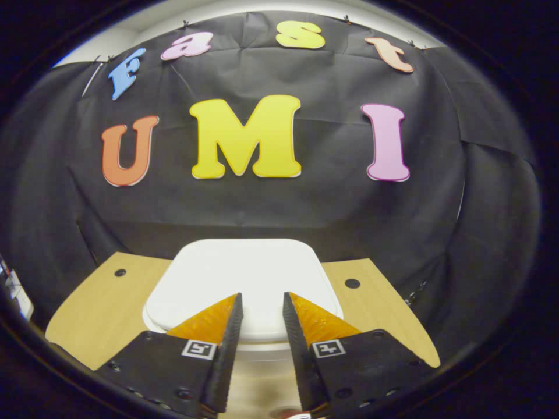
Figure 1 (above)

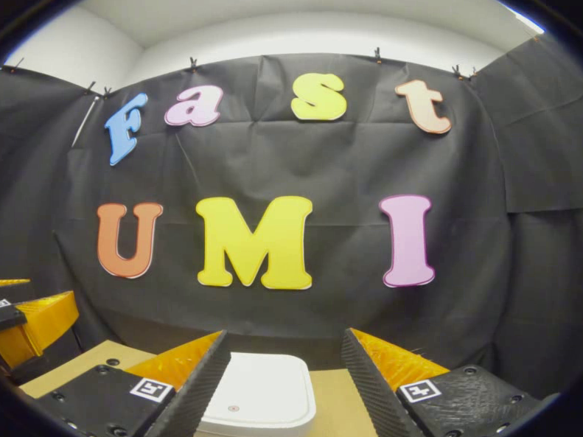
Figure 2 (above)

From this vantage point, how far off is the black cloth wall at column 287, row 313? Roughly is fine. Approximately 63 cm.
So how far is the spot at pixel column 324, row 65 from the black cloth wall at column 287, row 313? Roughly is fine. Approximately 105 cm.
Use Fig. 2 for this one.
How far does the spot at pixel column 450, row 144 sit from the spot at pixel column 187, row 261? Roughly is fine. Approximately 98 cm.
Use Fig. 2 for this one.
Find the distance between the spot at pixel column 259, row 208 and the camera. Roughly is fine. Approximately 68 cm.
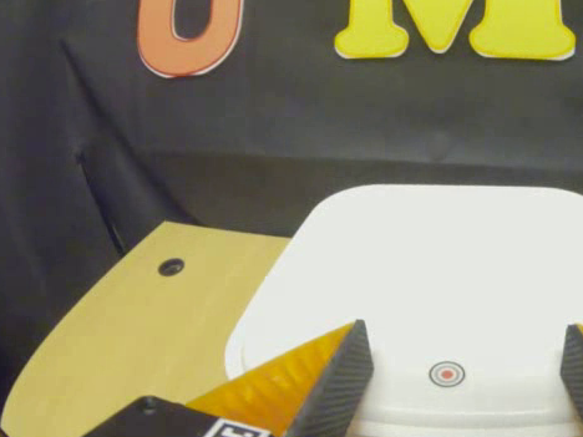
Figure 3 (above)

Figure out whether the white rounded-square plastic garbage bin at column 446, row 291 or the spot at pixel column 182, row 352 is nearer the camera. The white rounded-square plastic garbage bin at column 446, row 291.
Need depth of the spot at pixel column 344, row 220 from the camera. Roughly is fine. Approximately 27 cm.
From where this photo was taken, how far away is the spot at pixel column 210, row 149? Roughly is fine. Approximately 72 cm.
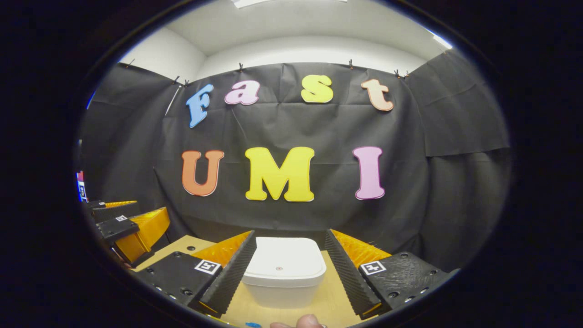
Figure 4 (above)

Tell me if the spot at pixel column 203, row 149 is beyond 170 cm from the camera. No.
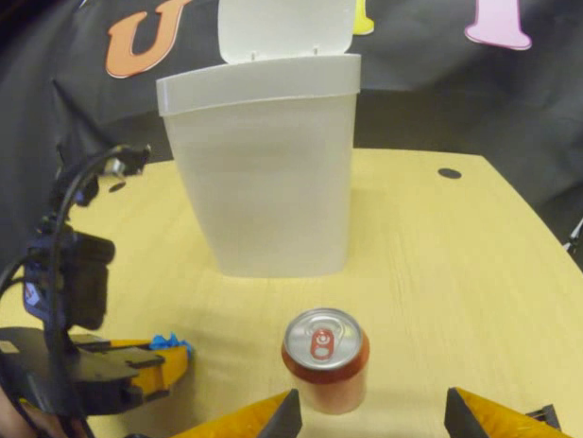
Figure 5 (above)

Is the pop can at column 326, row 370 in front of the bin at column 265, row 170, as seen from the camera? Yes.
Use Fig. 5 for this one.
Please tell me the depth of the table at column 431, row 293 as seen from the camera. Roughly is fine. Approximately 33 cm.
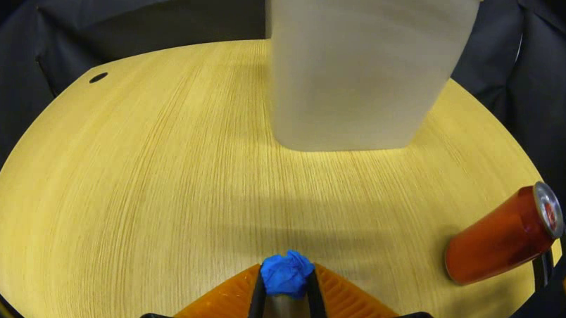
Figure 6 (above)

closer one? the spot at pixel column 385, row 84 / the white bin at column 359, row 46 The white bin at column 359, row 46.
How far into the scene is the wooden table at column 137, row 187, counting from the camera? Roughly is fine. Approximately 18 cm.
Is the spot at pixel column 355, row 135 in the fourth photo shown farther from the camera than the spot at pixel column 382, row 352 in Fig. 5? Yes.
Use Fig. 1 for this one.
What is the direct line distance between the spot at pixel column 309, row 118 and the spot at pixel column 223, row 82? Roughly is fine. Approximately 32 cm.
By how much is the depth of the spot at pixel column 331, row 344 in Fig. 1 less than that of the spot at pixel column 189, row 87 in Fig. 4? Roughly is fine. 67 cm.
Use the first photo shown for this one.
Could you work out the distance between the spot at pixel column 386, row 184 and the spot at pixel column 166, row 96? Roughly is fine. Approximately 84 cm.
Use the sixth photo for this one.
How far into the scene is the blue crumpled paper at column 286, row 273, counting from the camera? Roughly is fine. Approximately 12 cm.
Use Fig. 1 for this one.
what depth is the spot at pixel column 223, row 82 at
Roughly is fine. Approximately 46 cm.
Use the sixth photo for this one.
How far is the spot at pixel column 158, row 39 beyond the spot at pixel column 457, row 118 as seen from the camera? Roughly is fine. Approximately 15 cm.
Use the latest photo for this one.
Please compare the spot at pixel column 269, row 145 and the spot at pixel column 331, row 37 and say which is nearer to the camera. The spot at pixel column 331, row 37.
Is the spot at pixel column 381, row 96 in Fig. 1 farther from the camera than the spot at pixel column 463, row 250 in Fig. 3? Yes.
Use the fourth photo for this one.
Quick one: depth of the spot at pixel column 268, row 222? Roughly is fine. Approximately 68 cm.
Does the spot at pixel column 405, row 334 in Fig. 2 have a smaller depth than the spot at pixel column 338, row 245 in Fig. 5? No.
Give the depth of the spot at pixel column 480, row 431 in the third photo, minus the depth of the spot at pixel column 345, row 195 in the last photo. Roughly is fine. -7 cm.
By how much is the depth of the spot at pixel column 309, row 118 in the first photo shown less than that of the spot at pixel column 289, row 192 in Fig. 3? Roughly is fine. 19 cm.
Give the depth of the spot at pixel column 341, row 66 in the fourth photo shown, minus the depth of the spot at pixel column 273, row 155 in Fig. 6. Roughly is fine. 53 cm.
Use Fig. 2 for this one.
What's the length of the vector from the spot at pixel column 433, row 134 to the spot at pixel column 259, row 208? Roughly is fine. Approximately 66 cm.
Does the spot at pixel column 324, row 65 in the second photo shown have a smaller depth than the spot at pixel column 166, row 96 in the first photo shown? No.
